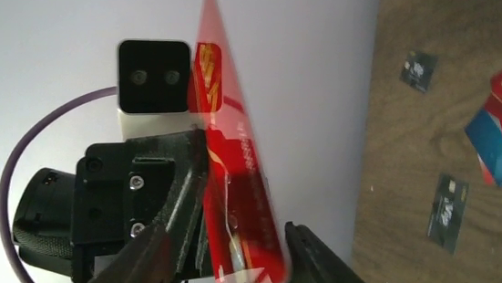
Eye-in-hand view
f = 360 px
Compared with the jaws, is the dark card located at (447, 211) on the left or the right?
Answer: right
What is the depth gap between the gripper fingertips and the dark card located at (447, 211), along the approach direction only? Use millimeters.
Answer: 268 mm
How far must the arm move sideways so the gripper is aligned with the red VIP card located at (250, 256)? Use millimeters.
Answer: right by 5 mm
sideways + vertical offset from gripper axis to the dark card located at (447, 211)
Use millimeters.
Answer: right by 269 mm, down by 210 mm
